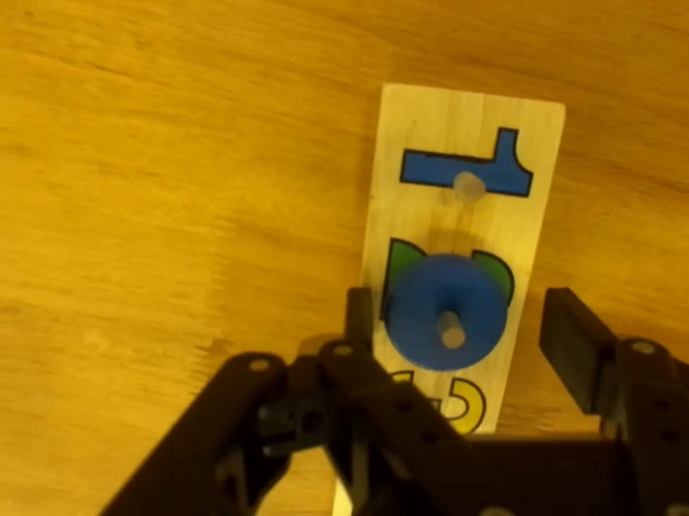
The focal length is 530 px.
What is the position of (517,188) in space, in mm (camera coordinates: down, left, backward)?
(-21, -53, -159)

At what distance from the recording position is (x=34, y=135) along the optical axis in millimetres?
164

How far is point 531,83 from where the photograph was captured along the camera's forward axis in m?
0.154

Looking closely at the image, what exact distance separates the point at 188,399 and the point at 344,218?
87 mm

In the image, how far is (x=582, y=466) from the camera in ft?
0.286

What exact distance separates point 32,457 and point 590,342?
0.650 feet

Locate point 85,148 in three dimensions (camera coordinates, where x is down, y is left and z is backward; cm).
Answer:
(-3.3, 7.8, -16.4)

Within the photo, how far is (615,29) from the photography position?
0.148 metres

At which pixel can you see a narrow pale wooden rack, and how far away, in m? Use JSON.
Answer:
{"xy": [412, 108], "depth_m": 0.152}

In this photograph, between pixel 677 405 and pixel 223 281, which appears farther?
pixel 223 281

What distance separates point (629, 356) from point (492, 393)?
2.60 inches

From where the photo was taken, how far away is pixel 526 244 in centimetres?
16.6

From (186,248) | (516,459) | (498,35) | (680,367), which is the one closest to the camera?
(516,459)

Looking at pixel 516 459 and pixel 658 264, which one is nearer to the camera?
pixel 516 459

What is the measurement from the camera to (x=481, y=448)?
9.1cm

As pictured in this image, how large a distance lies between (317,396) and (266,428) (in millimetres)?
13

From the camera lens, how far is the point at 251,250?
0.173 meters

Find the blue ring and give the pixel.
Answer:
[438,286]

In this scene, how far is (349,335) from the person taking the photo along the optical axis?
134 millimetres
